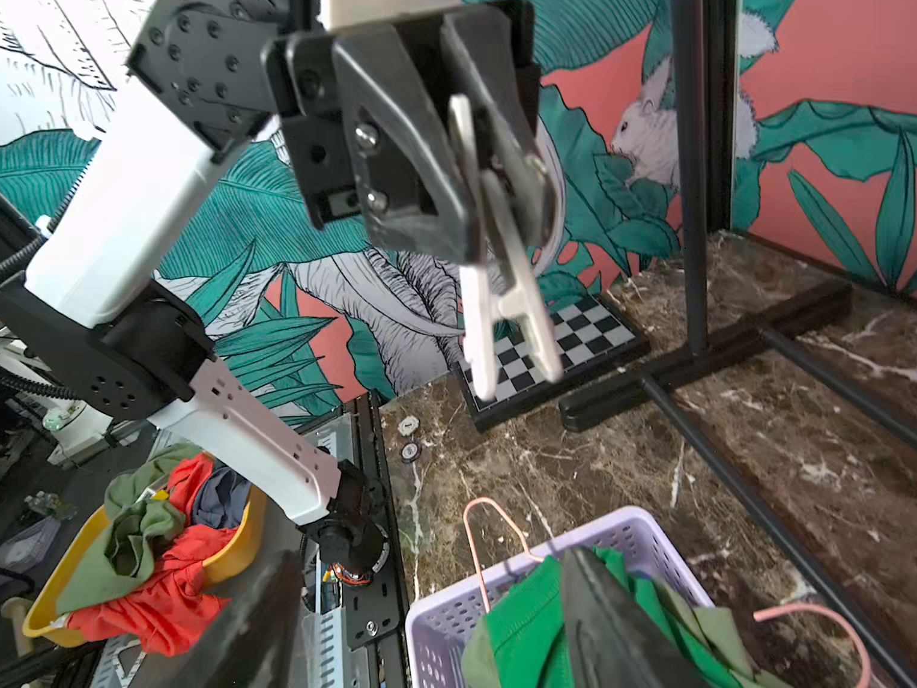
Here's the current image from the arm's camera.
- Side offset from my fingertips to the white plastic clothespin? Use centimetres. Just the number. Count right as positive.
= +2.5
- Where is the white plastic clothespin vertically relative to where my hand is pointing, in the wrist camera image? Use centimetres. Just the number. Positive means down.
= -4.6
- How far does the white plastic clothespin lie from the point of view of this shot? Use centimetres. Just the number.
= 11.1
